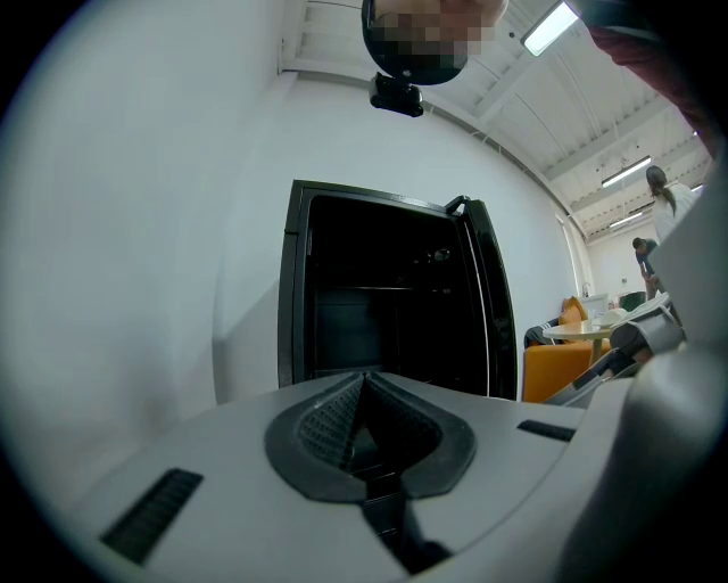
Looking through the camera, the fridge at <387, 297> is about 0.640 m away.
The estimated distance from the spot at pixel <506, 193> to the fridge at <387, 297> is 1.519 m.
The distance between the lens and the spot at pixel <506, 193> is 1.118 m.
